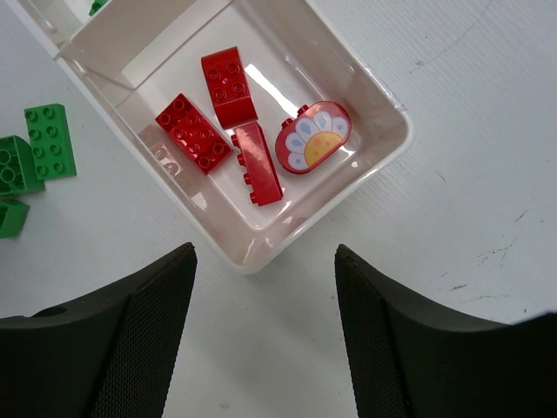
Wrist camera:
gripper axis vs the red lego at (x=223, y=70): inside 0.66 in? no
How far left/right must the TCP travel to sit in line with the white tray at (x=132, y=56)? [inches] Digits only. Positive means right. -4.7
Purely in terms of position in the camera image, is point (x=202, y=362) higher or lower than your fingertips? lower
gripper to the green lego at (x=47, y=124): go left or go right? left
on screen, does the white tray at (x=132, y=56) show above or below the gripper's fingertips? above
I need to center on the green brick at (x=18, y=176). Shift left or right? left
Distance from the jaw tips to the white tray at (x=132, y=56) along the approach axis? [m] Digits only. 0.206
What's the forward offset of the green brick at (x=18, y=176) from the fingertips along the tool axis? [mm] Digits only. 127
